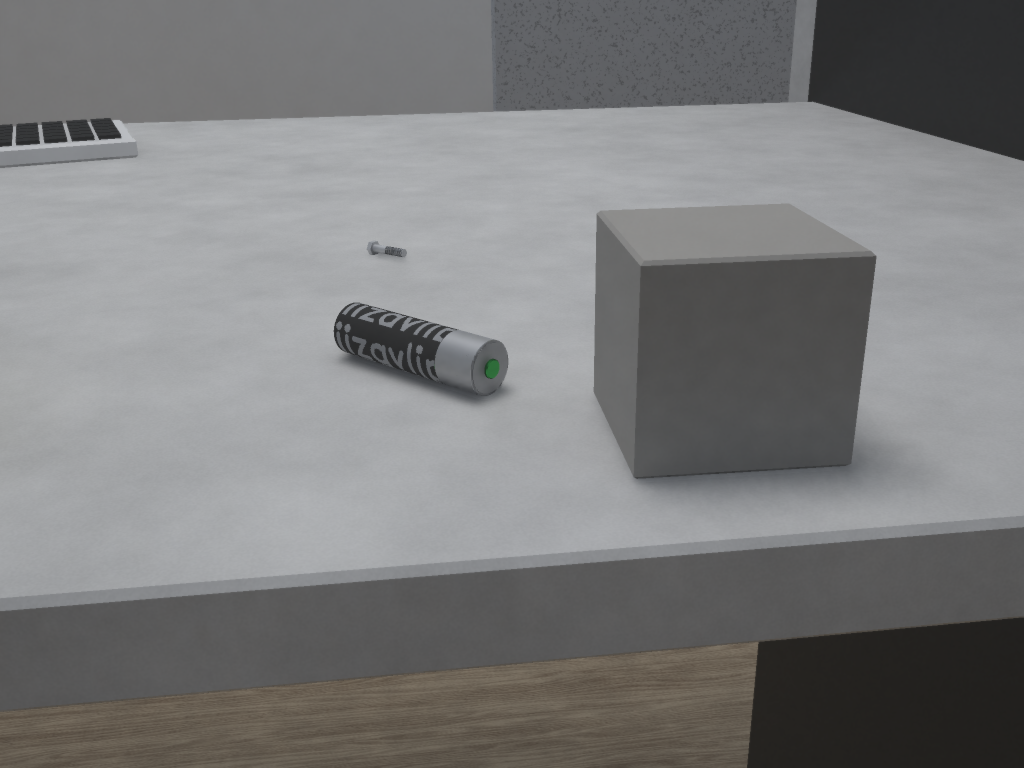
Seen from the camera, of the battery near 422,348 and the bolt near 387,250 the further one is the bolt.
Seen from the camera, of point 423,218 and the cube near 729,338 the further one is point 423,218.
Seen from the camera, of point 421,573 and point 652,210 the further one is point 652,210.
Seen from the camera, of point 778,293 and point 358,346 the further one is point 358,346.
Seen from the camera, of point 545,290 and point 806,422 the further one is point 545,290.
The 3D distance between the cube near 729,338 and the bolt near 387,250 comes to 26 cm.
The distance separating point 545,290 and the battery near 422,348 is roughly 12 cm.
